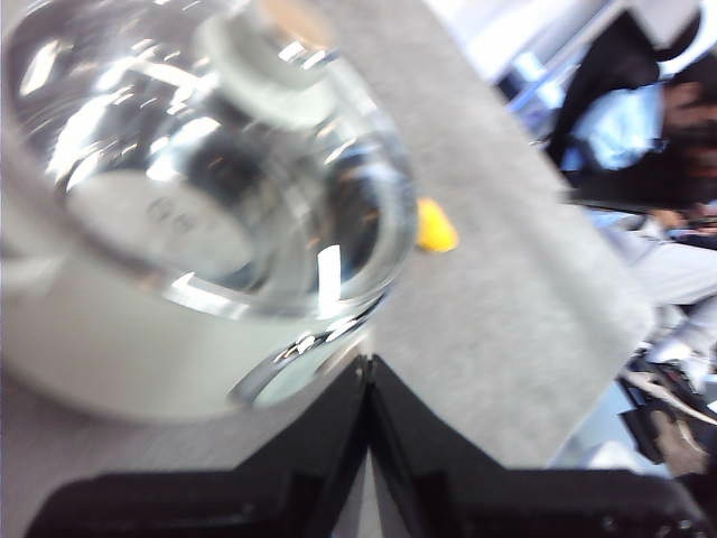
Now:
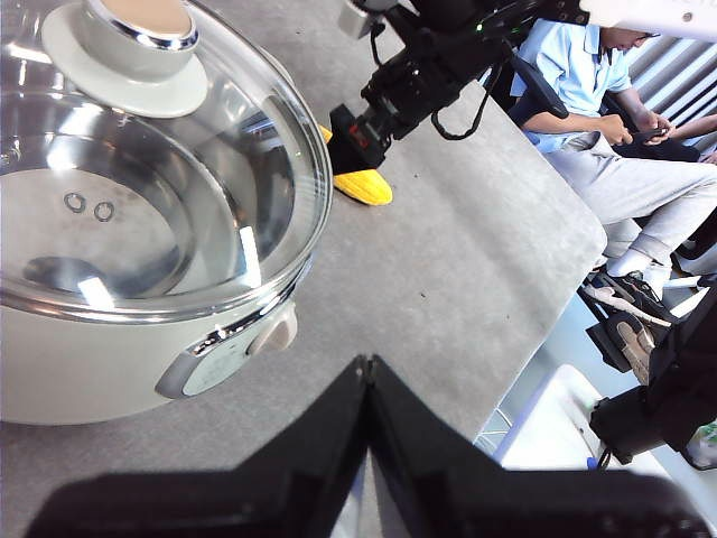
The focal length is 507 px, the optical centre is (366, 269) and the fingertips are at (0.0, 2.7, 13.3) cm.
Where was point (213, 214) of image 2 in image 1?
[290, 236]
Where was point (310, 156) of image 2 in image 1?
[401, 188]
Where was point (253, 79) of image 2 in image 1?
[364, 111]
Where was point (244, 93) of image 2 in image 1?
[353, 122]
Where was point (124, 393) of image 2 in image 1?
[194, 392]
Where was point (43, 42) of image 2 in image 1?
[200, 40]
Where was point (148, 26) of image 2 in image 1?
[304, 34]
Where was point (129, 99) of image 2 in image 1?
[264, 102]
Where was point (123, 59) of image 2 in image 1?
[269, 66]
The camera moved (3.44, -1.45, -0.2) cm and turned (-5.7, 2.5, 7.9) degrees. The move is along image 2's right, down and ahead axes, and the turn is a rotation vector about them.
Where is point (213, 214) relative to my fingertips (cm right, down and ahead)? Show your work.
Match in image 1: (290, 236)
Lens distortion: small
Without the rotation = (290, 236) rotated by (5.7, -2.5, -7.9) degrees = (259, 197)
Disparity in x = 259 - 213 = 46 px
Pixels from centre = 259 - 366 = -107 px
Depth = (focal length · move right - pixels from centre · move ahead) / disparity = (507 · 3.44 - (-107) · (-0.2)) / 46 = (1744.08 - 21.4) / 46 = 1722.68 / 46 = 37.4 cm
Right of the camera = (x - centre x) · depth / focal length = (213 - 366) · 37.4 / 507 = -11.3 cm
Down from the camera = (y - centre y) · depth / focal length = (214 - 269) · 37.4 / 507 = -4.1 cm
From the fingertips = (right, down, depth) - fingertips = (-11.3, -4.1, 37.4) - (0.0, 2.7, 13.3) = (-11.3, -6.8, 24.1) cm
Between the fingers? no
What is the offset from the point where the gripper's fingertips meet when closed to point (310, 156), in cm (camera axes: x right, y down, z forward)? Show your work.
Match in image 1: (401, 188)
Lens distortion: small
Without the rotation = (401, 188) rotated by (5.7, -2.5, -7.9) degrees = (364, 133)
Disparity in x = 364 - 310 = 54 px
Pixels from centre = 364 - 366 = -2 px
Depth = (focal length · move right - pixels from centre · move ahead) / disparity = (507 · 3.44 - (-2) · (-0.2)) / 54 = (1744.08 - 0.4) / 54 = 1743.68 / 54 = 32.3 cm
Right of the camera = (x - centre x) · depth / focal length = (310 - 366) · 32.3 / 507 = -3.6 cm
Down from the camera = (y - centre y) · depth / focal length = (156 - 269) · 32.3 / 507 = -7.2 cm
From the fingertips = (right, down, depth) - fingertips = (-3.6, -7.2, 32.3) - (0.0, 2.7, 13.3) = (-3.6, -9.9, 19.0) cm
Between the fingers? no
